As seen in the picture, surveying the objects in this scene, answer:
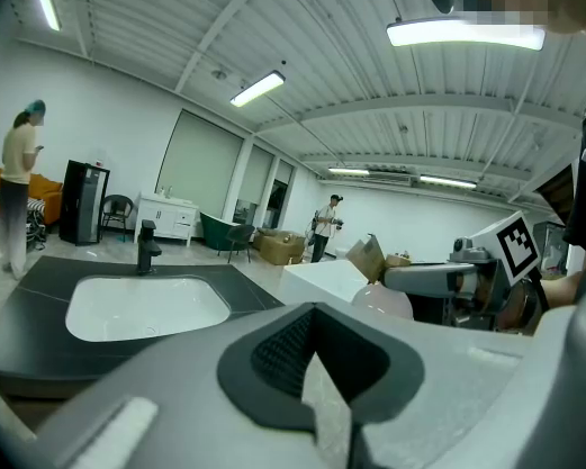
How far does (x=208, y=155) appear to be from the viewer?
3.218m

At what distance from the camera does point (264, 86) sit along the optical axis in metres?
1.637

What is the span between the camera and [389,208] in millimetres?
4130

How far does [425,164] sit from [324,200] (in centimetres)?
318.2

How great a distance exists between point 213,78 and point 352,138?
2.736 m

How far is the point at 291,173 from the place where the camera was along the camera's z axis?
474.3 cm

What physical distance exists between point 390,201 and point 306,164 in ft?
8.603

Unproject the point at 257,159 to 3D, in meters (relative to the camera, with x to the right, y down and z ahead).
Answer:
(-0.935, -1.881, 4.006)

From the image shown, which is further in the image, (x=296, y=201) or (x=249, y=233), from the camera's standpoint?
(x=296, y=201)

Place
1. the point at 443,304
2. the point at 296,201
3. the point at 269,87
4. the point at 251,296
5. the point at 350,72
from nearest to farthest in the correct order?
the point at 443,304, the point at 251,296, the point at 350,72, the point at 269,87, the point at 296,201

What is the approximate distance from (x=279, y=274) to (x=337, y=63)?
10.339 ft

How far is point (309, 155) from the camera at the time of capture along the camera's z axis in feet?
14.029

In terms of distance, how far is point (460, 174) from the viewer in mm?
2573

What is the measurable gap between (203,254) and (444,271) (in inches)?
125.51

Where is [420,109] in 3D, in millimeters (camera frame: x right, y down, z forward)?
(1455, -1440, 1338)

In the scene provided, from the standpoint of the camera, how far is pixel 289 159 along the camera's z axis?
4.516 m

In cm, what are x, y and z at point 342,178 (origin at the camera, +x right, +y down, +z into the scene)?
(148.1, -169.6, 478.5)

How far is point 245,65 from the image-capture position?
5.294ft

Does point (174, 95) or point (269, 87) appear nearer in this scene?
point (269, 87)

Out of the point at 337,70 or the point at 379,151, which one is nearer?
the point at 337,70

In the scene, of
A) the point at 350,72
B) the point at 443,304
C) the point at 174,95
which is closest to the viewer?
the point at 443,304

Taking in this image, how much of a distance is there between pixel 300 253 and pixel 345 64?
3.384m

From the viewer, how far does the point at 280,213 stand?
191.50 inches
